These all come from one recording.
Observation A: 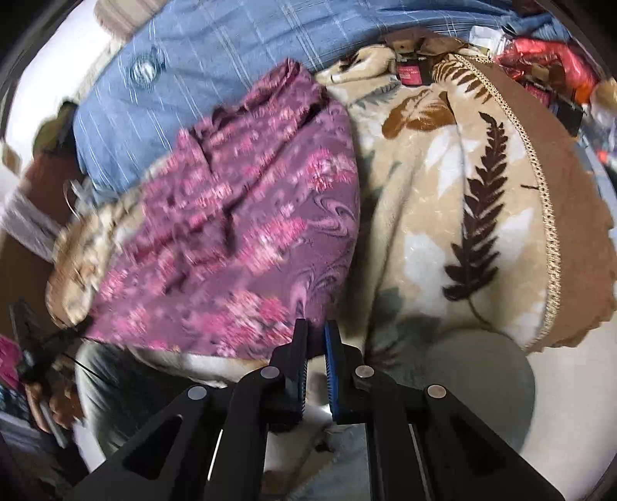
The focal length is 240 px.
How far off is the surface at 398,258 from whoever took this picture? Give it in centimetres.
20.8

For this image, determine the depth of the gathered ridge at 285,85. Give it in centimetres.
35.8

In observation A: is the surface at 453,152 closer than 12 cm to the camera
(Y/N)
N

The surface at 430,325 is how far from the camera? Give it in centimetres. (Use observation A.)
18.5

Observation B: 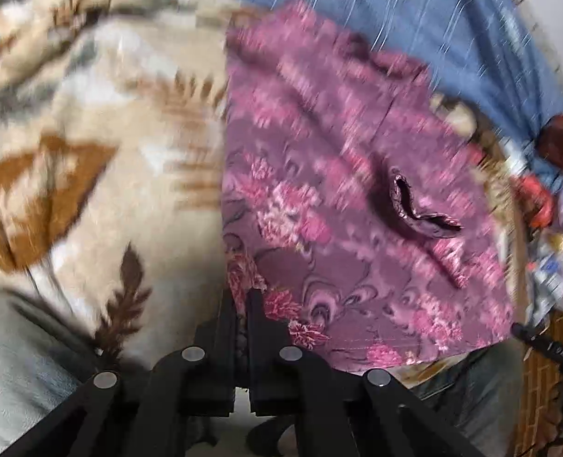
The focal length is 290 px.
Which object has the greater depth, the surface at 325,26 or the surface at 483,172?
surface at 483,172

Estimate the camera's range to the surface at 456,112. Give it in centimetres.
48.8

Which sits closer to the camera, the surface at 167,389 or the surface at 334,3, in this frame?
surface at 167,389

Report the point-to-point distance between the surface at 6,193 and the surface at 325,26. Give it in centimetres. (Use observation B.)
48.2

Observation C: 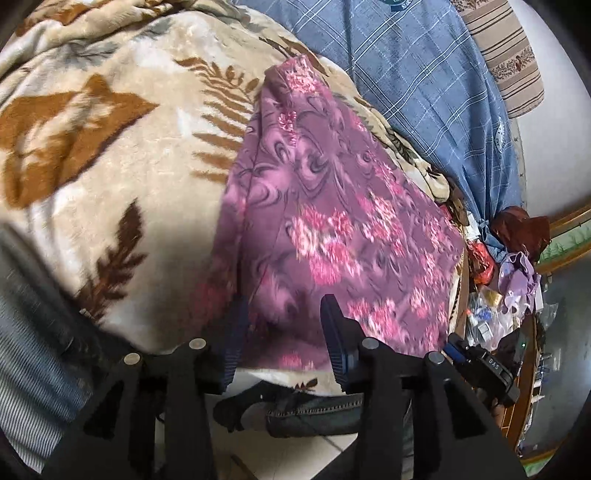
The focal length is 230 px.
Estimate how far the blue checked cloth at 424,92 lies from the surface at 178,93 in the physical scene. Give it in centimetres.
53.1

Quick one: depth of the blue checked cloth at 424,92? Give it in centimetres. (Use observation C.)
37.3

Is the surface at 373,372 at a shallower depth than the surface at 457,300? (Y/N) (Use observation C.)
Y

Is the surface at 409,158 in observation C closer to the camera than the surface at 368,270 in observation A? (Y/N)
N

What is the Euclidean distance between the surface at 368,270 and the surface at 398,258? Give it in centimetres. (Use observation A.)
3.0

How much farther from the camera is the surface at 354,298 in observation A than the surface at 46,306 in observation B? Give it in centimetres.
7.7

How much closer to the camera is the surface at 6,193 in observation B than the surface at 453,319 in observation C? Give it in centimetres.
27.3

